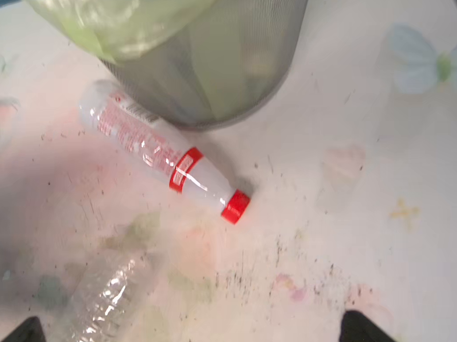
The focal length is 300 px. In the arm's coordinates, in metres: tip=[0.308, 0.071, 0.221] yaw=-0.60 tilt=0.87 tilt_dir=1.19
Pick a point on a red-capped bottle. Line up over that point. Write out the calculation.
Red-capped bottle: at (160, 151)
Spot straight below the gripper: (240, 299)
Error right in the picture ≈ -0.065 m
Error up in the picture ≈ 0.127 m
Picture right, in the arm's axes = (cos(yaw), sin(yaw)) = (cos(-0.60), sin(-0.60)) = (0.825, -0.565)
Picture up, in the arm's axes = (-sin(yaw), cos(yaw)) = (0.565, 0.825)
Move = error right × picture right + error up × picture up = -0.065 × (0.825, -0.565) + 0.127 × (0.565, 0.825) = (0.018, 0.141) m
Target = tip + move = (0.308, 0.071) + (0.018, 0.141) = (0.326, 0.212) m
Length of the move = √(0.018² + 0.141²) = 0.142 m
Lined up to begin with (within 0.02 m)? 0.142 ≥ 0.02, so no
